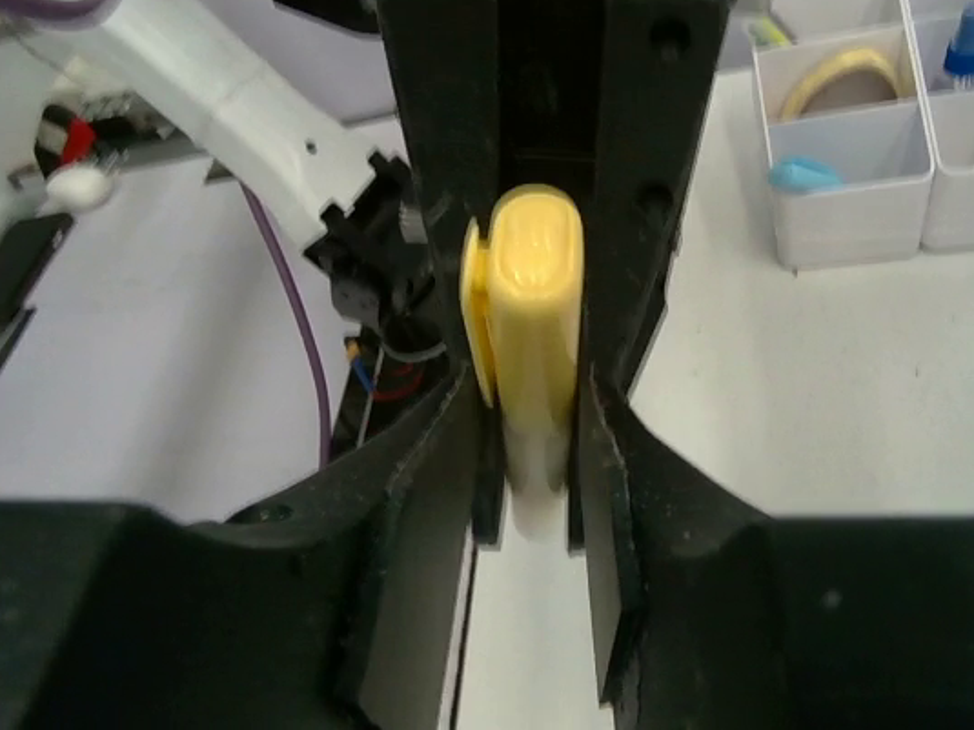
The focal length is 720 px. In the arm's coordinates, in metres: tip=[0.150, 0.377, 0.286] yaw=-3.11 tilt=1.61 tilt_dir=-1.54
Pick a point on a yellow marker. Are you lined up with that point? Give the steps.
Yellow marker: pixel (519, 275)
Going straight down, the gripper lands at: (676, 696)
Gap right in the image ~ 0.013 m, after correcting for the viewing angle (in raw pixels, the point is left of the landing spot)
Gap up in the image ~ -0.014 m, after correcting for the viewing angle (in raw pixels, the point is above the landing spot)
Image right, in the arm's axes = (cos(yaw), sin(yaw)) = (cos(-3.11), sin(-3.11)) = (-1.000, -0.032)
Image up, in the arm's axes = (-sin(yaw), cos(yaw)) = (0.032, -1.000)
Move = gap right * image right + gap up * image up = 0.013 * (-1.000, -0.032) + (-0.014) * (0.032, -1.000) = (-0.013, 0.014) m
New position = tip + move = (0.150, 0.377) + (-0.013, 0.014) = (0.137, 0.391) m
Length of the move = sqrt((-0.013)**2 + 0.014**2) = 0.019 m
Lined up (within 0.02 m)? 0.019 < 0.02, so yes
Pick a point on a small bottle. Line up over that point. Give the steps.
Small bottle: pixel (965, 60)
Going straight down, the gripper lands at: (676, 696)
Gap right in the image ~ 0.218 m
Gap up in the image ~ 0.306 m
Image right, in the arm's axes = (cos(yaw), sin(yaw)) = (cos(-3.11), sin(-3.11)) = (-1.000, -0.032)
Image up, in the arm's axes = (-sin(yaw), cos(yaw)) = (0.032, -1.000)
Move = gap right * image right + gap up * image up = 0.218 * (-1.000, -0.032) + 0.306 * (0.032, -1.000) = (-0.208, -0.313) m
New position = tip + move = (0.150, 0.377) + (-0.208, -0.313) = (-0.058, 0.064) m
Length of the move = sqrt((-0.208)**2 + (-0.313)**2) = 0.376 m
Lined up before the move (within 0.02 m)? 0.376 >= 0.02, so no
